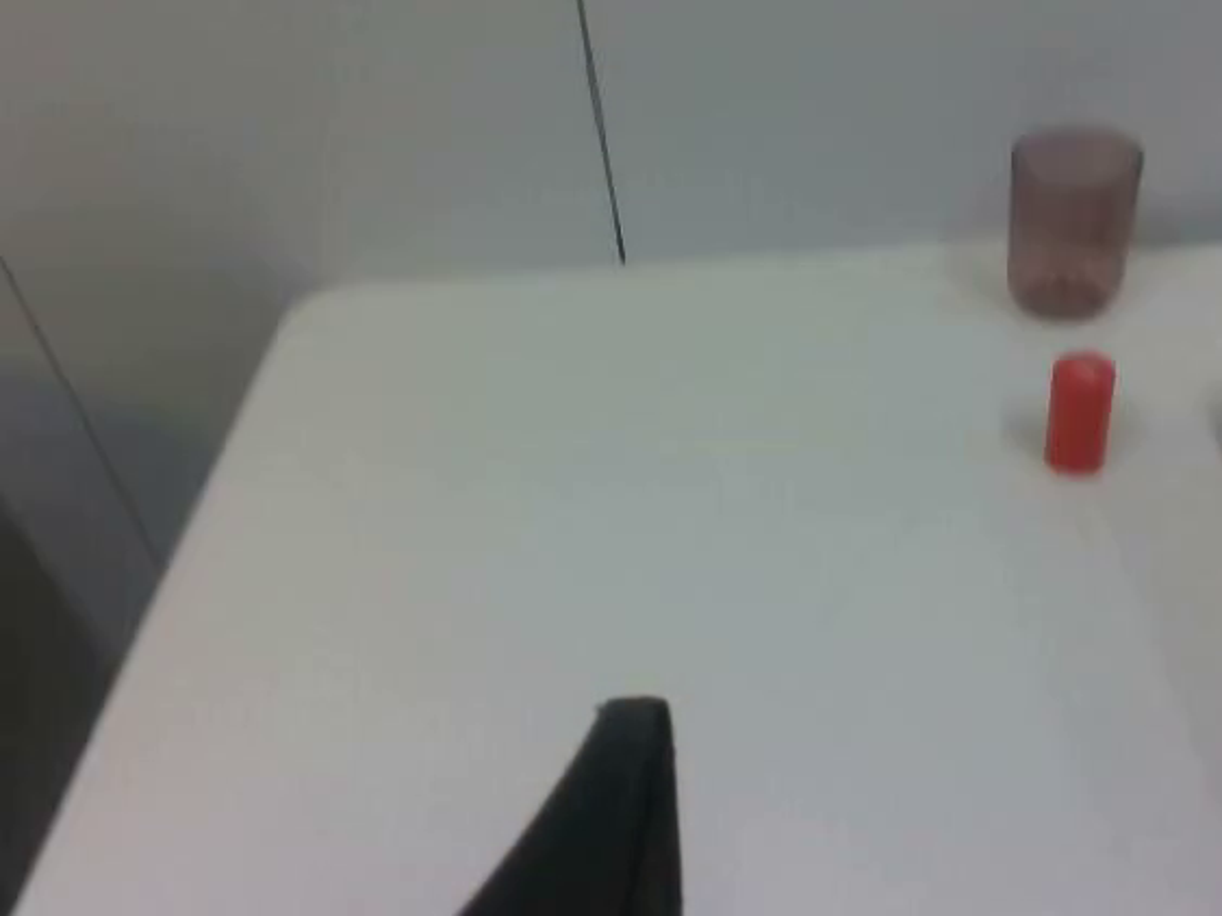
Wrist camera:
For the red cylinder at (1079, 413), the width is 29 millimetres.
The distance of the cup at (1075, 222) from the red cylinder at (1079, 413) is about 141 millimetres.
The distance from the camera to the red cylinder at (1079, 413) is 650 millimetres.
